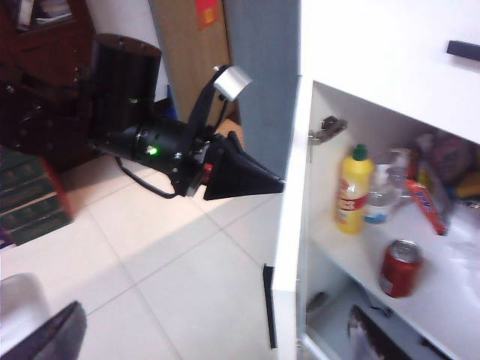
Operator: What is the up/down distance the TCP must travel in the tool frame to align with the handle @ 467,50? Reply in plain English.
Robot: In the gripper frame, the vertical correction needed to align with the handle @ 467,50 is 1.5 centimetres up.
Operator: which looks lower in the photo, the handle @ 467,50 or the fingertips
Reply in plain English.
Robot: In the photo, the fingertips appear lower than the handle @ 467,50.
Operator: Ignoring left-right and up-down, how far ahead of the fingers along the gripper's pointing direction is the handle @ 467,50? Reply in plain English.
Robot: Only counting the approach direction, the handle @ 467,50 is forward of the fingertip plane by 28.9 centimetres.
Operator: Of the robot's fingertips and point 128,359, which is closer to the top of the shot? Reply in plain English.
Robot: The robot's fingertips are closer to the top edge than point 128,359.
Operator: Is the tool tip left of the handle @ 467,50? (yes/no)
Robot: yes
